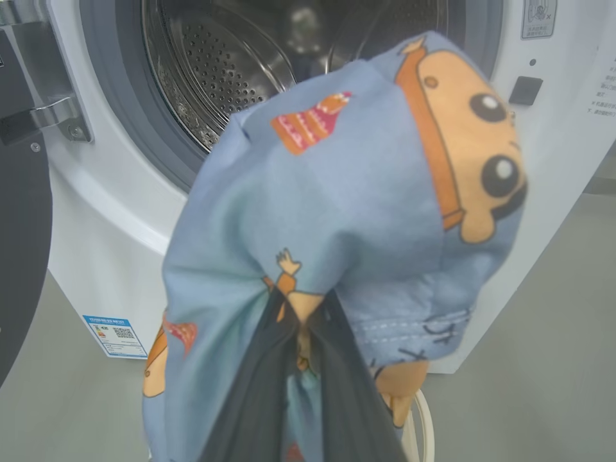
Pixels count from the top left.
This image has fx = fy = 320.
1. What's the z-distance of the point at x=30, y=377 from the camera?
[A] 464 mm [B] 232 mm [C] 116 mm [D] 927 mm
A
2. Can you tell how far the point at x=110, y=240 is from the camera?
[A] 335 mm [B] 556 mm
A
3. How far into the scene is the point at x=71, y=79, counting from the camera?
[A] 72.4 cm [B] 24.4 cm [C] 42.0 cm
B
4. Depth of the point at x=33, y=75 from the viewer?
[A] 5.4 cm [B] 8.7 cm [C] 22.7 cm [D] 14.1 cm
C
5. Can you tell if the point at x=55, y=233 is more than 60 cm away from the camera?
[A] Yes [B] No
B
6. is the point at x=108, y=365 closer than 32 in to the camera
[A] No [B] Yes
B
